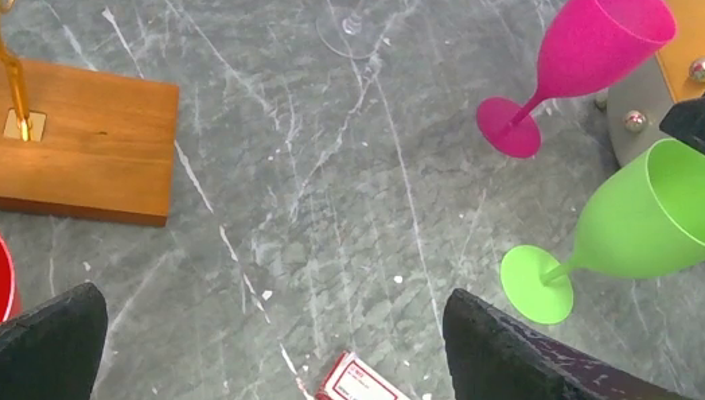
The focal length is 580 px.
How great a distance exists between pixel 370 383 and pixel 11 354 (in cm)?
33.5

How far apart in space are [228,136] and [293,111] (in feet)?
0.23

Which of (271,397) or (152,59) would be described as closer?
(271,397)

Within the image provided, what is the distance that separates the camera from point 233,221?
44.3 cm

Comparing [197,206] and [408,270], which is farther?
[408,270]

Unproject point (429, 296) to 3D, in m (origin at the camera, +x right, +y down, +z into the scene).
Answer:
(0.062, 0.079, 0.478)

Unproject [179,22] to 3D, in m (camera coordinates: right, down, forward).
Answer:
(-0.157, -0.161, 0.521)

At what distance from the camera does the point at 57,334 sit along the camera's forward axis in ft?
0.37

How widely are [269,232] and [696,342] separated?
0.42m

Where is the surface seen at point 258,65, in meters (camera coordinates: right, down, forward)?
(-0.086, -0.123, 0.532)

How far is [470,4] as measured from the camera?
701 millimetres

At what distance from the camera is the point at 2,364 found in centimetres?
9.0

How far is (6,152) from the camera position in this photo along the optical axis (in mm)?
378

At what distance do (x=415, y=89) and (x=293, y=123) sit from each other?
14.6cm

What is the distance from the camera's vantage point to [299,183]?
0.48m

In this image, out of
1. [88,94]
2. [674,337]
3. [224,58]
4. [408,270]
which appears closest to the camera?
[88,94]

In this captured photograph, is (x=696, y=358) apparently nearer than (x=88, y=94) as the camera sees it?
No

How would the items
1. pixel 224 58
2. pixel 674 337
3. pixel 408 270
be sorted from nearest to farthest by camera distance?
pixel 408 270 → pixel 224 58 → pixel 674 337

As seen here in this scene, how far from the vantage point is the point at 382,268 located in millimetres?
475

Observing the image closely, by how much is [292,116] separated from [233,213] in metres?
0.12

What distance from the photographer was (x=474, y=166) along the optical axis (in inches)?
22.50

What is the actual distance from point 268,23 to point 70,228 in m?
0.28

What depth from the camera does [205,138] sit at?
471 mm
